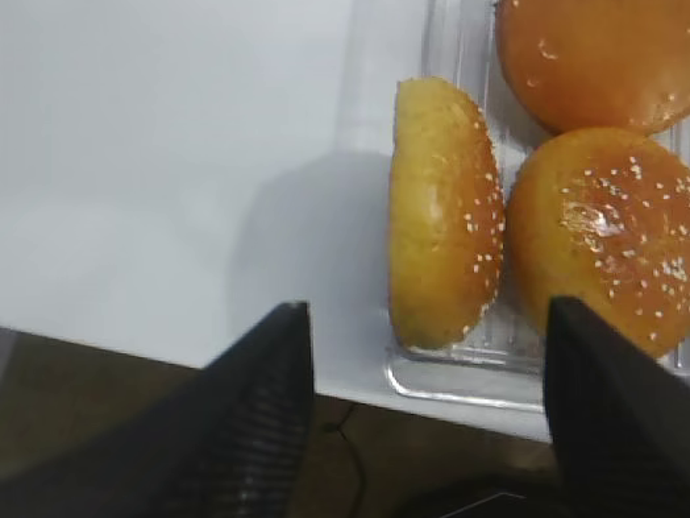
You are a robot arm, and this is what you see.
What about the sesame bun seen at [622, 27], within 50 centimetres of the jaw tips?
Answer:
yes
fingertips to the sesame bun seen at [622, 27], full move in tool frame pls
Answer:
7.8 centimetres to the right, then 4.8 centimetres up, then 16.0 centimetres forward
